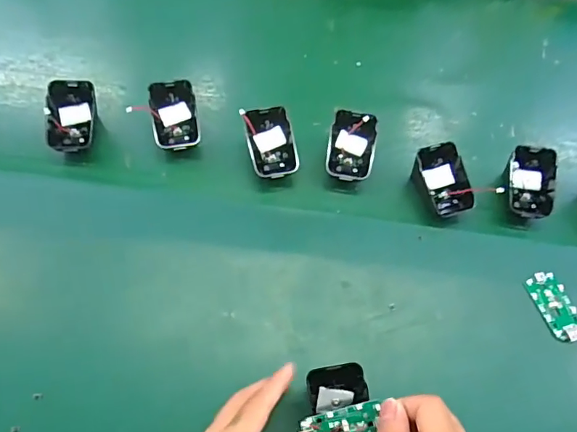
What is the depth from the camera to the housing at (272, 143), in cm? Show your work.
Opposite edges: (262, 108), (279, 178)
Actual size across the line of sight ≈ 7.0 cm
Size in the image = √((279 − 262)² + (178 − 108)²) = 72 px
Focal length ≈ 480 px
Distance from the camera = focal length × actual size ÷ size in the image = 480 × 7.0 ÷ 72 = 46.7 cm
